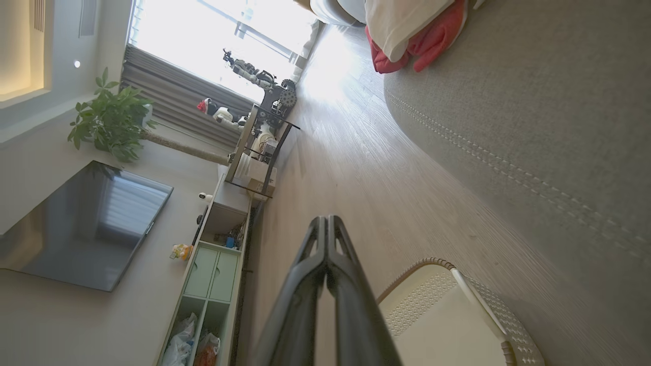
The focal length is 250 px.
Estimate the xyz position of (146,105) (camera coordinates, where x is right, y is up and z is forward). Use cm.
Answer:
(-215.7, 93.9, 304.6)

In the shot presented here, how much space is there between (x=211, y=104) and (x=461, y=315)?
10.949 feet

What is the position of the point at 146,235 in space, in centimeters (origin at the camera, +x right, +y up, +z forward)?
(-147.3, -43.2, 208.2)

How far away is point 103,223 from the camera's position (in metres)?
1.987

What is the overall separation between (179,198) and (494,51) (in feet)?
9.497

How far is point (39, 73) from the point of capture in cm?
247.0

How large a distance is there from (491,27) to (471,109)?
0.073 meters

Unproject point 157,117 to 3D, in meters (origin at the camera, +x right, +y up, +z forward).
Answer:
(-2.348, 0.925, 3.550)

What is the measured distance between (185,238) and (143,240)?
0.313m

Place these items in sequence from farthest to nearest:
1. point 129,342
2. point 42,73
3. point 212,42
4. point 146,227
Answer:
point 212,42, point 42,73, point 146,227, point 129,342

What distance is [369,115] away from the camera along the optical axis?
117.8 centimetres

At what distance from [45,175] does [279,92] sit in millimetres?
2464

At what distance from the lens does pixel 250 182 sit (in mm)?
2418

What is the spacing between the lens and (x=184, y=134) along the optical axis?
3589 millimetres

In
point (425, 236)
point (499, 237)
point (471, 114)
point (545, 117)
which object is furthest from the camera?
point (425, 236)

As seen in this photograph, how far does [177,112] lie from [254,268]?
8.709ft

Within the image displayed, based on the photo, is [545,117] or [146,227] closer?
[545,117]

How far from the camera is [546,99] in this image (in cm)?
16.6

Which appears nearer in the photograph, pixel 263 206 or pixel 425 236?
pixel 425 236

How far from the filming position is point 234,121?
10.348 feet

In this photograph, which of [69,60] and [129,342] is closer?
[129,342]

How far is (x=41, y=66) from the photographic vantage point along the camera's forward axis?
245.0 cm

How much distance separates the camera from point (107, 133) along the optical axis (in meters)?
2.847
